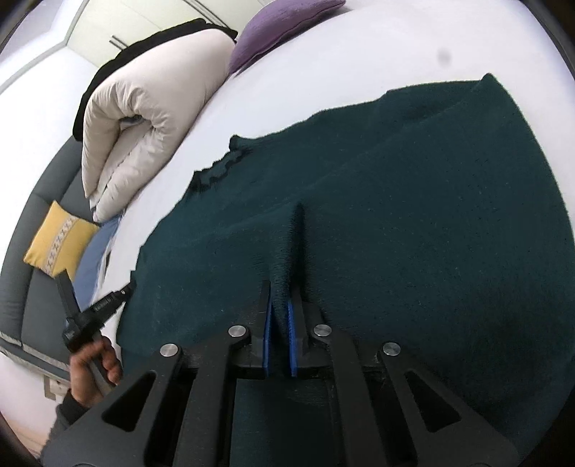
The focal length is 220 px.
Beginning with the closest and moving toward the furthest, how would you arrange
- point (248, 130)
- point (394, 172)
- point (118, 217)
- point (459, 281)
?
point (459, 281)
point (394, 172)
point (248, 130)
point (118, 217)

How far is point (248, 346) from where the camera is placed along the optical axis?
7.6cm

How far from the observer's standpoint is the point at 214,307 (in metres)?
0.152

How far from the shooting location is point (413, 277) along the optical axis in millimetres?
88

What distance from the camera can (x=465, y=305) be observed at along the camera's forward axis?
6.9cm

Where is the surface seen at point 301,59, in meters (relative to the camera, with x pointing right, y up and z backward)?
(0.024, 0.328, -0.321)

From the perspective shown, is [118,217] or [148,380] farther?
[118,217]

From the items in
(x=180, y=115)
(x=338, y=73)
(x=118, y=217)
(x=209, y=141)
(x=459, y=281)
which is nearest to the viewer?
(x=459, y=281)

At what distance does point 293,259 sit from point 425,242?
0.230 ft

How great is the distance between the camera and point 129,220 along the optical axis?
1.937 feet

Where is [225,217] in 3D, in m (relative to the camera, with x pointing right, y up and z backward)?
(-0.058, 0.018, -0.200)

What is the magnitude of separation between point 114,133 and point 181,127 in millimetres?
339

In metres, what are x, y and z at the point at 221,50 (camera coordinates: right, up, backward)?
(-0.303, 0.840, -0.728)

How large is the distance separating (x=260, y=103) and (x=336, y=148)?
0.766 feet

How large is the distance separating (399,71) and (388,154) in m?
0.124

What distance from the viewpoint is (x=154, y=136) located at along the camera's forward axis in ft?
1.738

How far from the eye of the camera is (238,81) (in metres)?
0.549

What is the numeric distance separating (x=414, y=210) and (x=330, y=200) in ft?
0.164

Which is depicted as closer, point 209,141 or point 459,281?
point 459,281

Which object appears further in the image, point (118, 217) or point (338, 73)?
point (118, 217)

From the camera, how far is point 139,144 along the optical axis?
1.877 ft

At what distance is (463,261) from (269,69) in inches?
20.72

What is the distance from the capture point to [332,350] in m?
0.069
